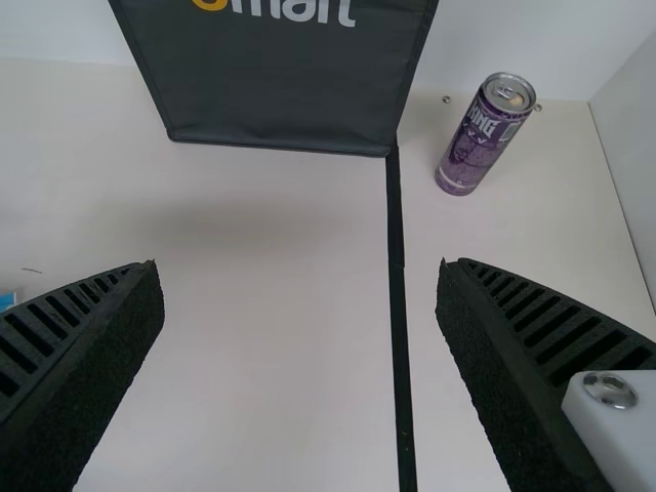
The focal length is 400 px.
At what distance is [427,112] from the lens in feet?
1.907

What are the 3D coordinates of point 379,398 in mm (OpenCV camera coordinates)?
(52, 156, 410)

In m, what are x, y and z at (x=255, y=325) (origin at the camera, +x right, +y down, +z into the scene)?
(-0.079, 0.086, 0.433)

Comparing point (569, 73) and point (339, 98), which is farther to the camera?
point (569, 73)

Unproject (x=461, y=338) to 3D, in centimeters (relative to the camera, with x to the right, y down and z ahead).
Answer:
(3.2, 2.2, 9.6)

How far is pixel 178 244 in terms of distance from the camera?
0.467m

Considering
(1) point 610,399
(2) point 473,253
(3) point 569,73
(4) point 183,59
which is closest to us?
(1) point 610,399

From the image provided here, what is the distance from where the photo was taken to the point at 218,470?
373mm

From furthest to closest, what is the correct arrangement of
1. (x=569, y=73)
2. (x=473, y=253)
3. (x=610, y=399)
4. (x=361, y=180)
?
1. (x=569, y=73)
2. (x=361, y=180)
3. (x=473, y=253)
4. (x=610, y=399)

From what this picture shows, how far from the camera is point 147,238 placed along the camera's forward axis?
468 millimetres

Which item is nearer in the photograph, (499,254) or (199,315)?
(199,315)

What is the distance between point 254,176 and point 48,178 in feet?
0.828

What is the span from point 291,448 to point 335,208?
27.2 centimetres

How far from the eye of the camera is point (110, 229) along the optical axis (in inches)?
18.46

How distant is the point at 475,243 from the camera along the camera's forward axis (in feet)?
1.623

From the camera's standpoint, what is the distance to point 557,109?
1.982ft

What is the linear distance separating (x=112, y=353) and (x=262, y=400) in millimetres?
343

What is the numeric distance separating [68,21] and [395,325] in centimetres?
57.1

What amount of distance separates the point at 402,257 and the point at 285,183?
173 millimetres

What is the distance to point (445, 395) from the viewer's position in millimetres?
416

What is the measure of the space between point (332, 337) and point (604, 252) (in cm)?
36.1

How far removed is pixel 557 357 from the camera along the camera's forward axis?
7.4 centimetres

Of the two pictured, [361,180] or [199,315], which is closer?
[199,315]
